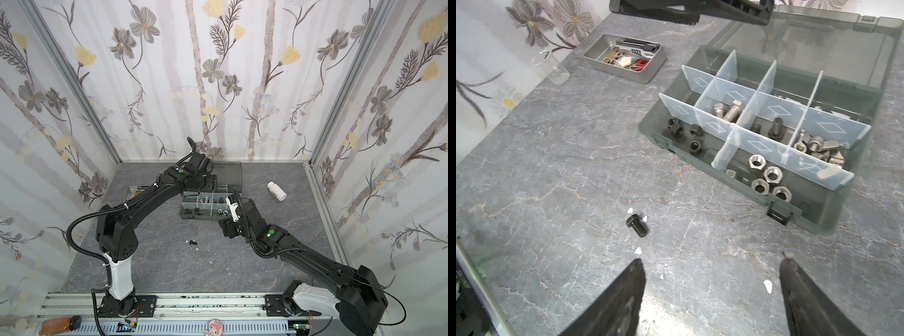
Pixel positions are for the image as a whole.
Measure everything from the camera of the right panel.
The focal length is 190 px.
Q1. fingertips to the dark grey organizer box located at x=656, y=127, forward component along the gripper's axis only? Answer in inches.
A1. Along the tool axis, the dark grey organizer box located at x=656, y=127 sits beyond the tool tip by 10.3 inches.

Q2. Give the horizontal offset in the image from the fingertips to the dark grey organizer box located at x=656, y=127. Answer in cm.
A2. Taken left-right from the claw, the dark grey organizer box located at x=656, y=127 is located 9.4 centimetres to the left.

